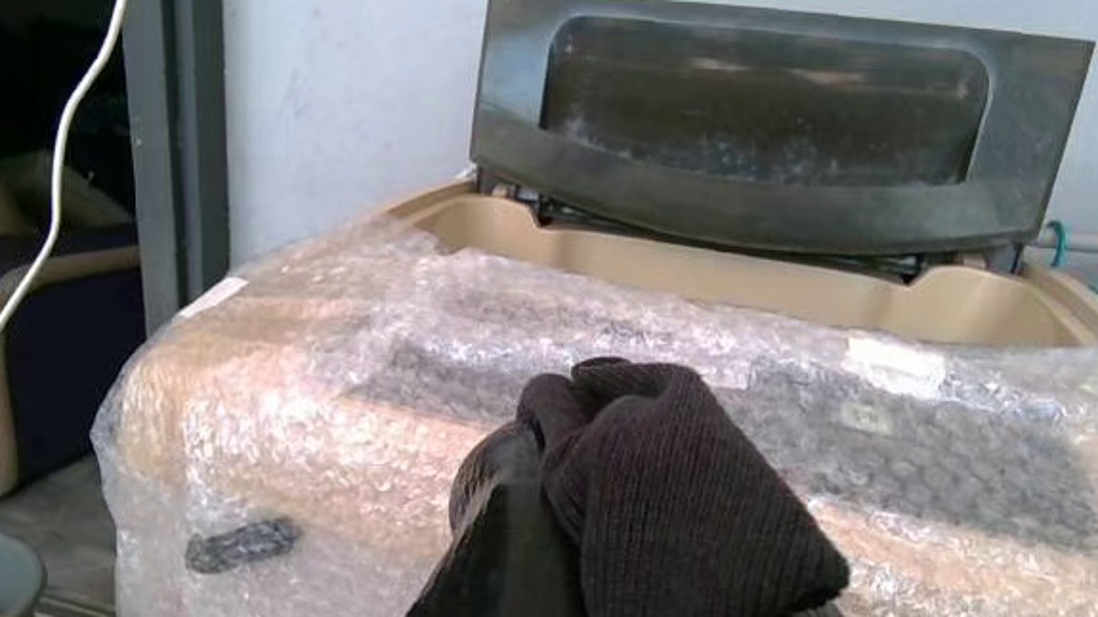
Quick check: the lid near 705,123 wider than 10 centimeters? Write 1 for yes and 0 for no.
1
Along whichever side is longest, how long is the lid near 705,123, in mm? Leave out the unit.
422
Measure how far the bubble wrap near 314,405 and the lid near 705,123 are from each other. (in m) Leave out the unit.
0.402
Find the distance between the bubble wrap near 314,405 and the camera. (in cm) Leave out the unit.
31.0
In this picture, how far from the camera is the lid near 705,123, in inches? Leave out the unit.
22.8
